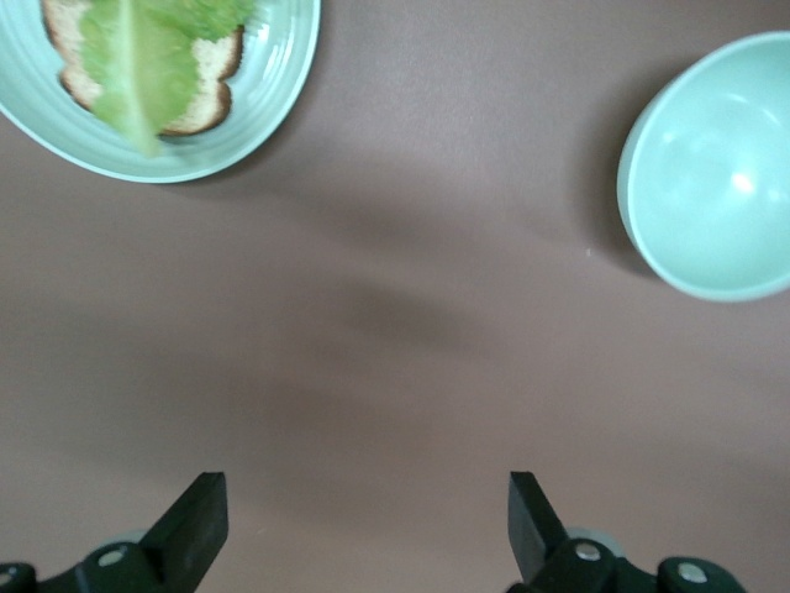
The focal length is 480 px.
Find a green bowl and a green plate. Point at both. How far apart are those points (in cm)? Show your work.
Green bowl: at (722, 173), depth ≈ 28.8 cm
Green plate: at (273, 113), depth ≈ 27.1 cm
Difference across the image ≈ 27.0 cm
Depth difference = 28.8 - 27.1 = 1.7 cm
Total distance = sqrt(difference across the image^2 + depth difference^2) = sqrt(27.0^2 + 1.7^2) = 27.1 cm
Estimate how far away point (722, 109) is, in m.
0.27
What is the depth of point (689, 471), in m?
0.38
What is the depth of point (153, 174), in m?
0.28
